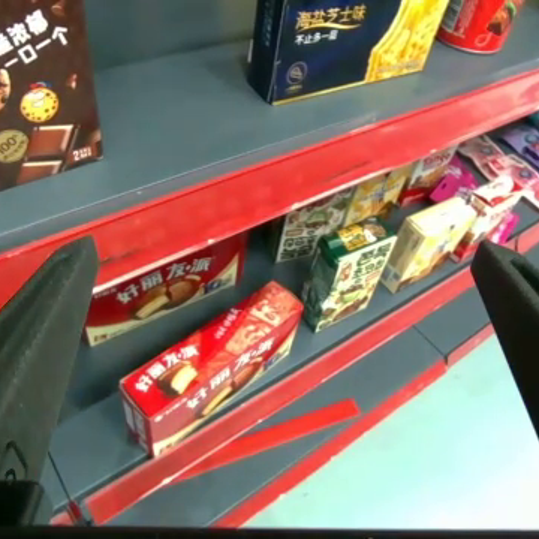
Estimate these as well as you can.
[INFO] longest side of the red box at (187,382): 22.9 centimetres
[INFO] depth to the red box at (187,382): 49.3 centimetres
